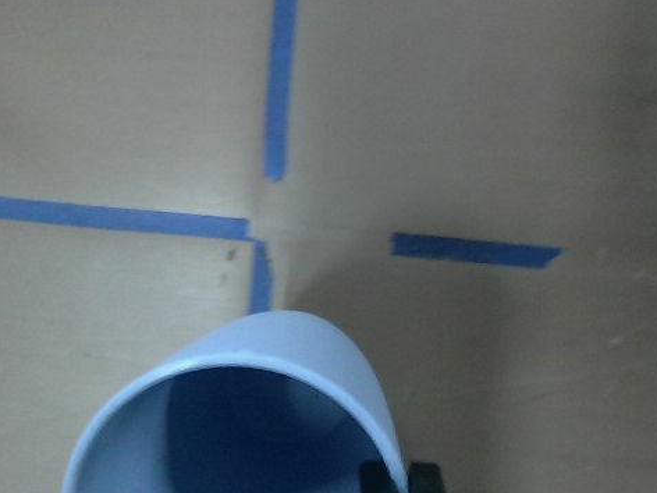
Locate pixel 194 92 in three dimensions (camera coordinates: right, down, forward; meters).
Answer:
(-0.058, -0.067, 0.284)

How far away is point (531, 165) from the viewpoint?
0.895 ft

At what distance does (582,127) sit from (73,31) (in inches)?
8.76

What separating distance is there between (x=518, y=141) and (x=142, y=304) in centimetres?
18.2

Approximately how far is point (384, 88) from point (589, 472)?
0.195 m

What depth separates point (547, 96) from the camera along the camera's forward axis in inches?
10.58

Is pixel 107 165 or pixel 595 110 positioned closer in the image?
pixel 595 110

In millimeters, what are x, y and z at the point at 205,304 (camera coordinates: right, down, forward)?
(-56, 26, 295)

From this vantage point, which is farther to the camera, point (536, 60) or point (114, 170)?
point (114, 170)

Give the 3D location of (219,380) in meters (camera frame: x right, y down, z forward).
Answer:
(-0.042, 0.052, 0.252)

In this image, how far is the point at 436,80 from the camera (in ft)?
0.895

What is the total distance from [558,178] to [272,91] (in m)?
0.129

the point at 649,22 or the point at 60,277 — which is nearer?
the point at 649,22

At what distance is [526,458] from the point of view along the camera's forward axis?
28.8 centimetres

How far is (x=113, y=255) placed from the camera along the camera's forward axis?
0.296 meters

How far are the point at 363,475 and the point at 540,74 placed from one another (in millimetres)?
191

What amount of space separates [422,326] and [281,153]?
0.323 feet

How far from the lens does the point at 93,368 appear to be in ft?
0.996

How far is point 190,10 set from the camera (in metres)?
0.280

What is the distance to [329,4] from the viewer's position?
0.273 metres

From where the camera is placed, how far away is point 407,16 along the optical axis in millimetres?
271
